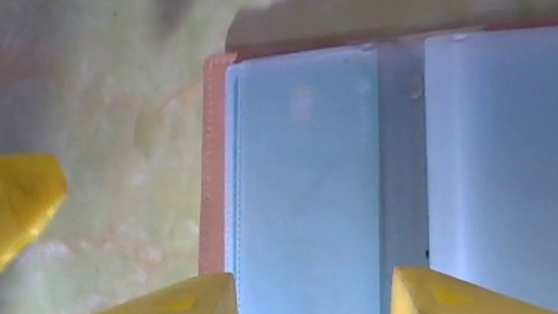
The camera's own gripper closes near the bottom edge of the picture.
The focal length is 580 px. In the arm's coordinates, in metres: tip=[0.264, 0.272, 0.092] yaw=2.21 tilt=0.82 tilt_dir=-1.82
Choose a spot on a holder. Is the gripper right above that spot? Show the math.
Holder: pixel (492, 176)
Where the gripper would land: (460, 249)
Gap right in the image: about 0.010 m
Gap up in the image: about 0.018 m
Image right, in the arm's axes = (cos(yaw), sin(yaw)) = (cos(2.21), sin(2.21)) = (-0.597, 0.803)
Image up, in the arm's axes = (-sin(yaw), cos(yaw)) = (-0.803, -0.597)
Move = gap right * image right + gap up * image up = 0.010 * (-0.597, 0.803) + 0.018 * (-0.803, -0.597) = (-0.020, -0.003) m
Goal = tip + move = (0.264, 0.272) + (-0.020, -0.003) = (0.244, 0.269) m
Length of the move = sqrt((-0.020)^2 + (-0.003)^2) = 0.02022 m
Lined up (within 0.02 m)? 0.02022 >= 0.02, so no
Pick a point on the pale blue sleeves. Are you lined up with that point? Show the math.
Pale blue sleeves: pixel (307, 193)
Where the gripper would land: (460, 249)
Gap right in the image: about -0.046 m
Gap up in the image: about 0.015 m
Image right, in the arm's axes = (cos(yaw), sin(yaw)) = (cos(2.21), sin(2.21)) = (-0.597, 0.803)
Image up, in the arm's axes = (-sin(yaw), cos(yaw)) = (-0.803, -0.597)
Move = gap right * image right + gap up * image up = -0.046 * (-0.597, 0.803) + 0.015 * (-0.803, -0.597) = (0.015, -0.046) m
Goal = tip + move = (0.264, 0.272) + (0.015, -0.046) = (0.279, 0.226) m
Length of the move = sqrt(0.015^2 + (-0.046)^2) = 0.048 m
Lined up (within 0.02 m)? 0.048 >= 0.02, so no
